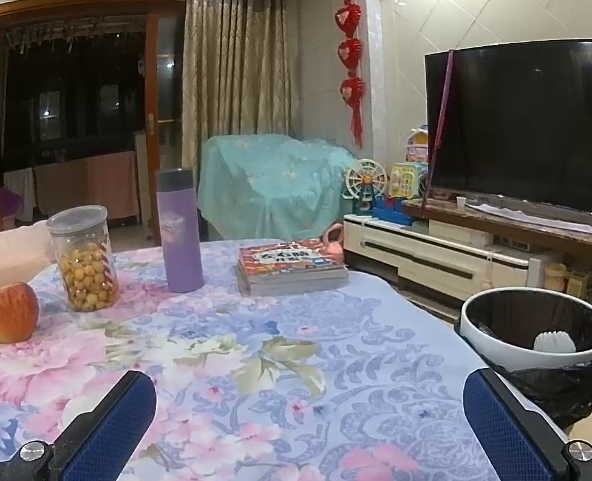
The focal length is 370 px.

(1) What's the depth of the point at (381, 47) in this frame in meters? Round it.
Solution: 2.1 metres
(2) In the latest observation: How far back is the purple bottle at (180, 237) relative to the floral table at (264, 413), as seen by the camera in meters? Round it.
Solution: 0.3 metres
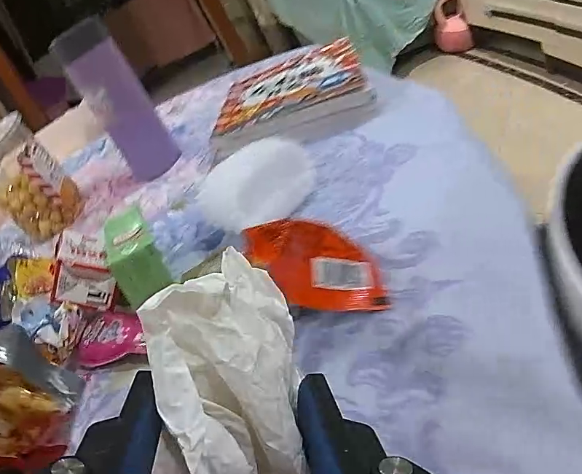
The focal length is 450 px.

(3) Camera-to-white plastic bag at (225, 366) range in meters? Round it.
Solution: 0.1 metres
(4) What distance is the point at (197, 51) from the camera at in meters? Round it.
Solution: 3.6 metres
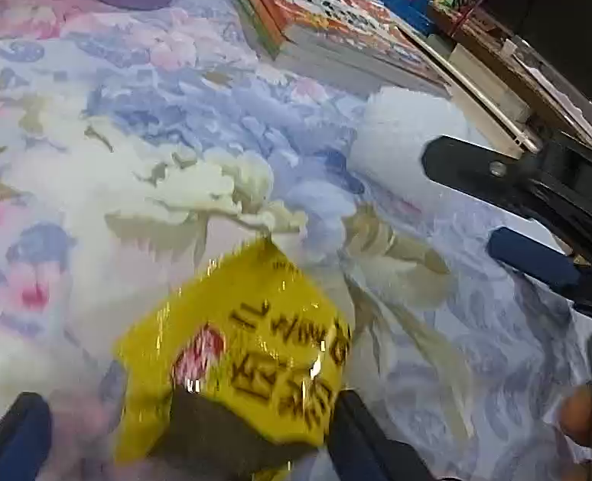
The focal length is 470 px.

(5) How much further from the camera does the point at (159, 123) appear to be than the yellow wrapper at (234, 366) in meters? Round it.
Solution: 0.1 metres
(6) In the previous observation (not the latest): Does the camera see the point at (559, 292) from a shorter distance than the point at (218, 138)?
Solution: yes
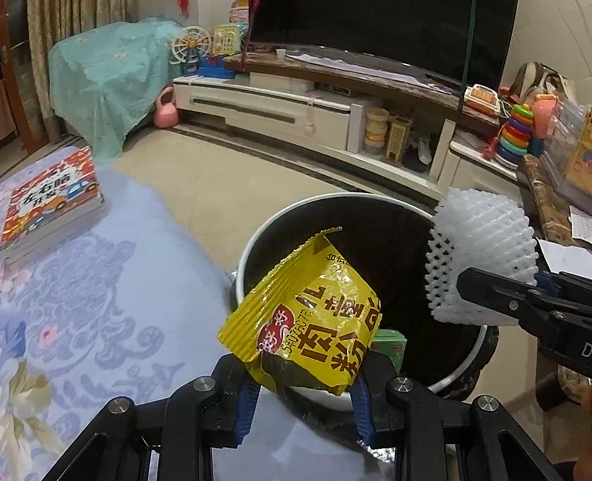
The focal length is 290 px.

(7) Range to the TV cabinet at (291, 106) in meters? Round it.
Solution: 1.2 metres
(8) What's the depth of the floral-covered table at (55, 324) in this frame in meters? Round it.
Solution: 0.2 metres
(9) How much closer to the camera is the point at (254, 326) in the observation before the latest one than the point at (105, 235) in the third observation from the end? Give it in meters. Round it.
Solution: 0.2 metres
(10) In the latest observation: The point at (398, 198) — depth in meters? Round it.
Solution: 1.1 metres
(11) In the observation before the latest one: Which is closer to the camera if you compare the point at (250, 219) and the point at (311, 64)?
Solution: the point at (250, 219)
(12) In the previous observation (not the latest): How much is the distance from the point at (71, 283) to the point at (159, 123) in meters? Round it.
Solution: 0.1 metres
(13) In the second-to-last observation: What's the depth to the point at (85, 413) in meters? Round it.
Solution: 0.1 metres
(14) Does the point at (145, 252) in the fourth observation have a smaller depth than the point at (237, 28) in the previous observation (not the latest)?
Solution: yes
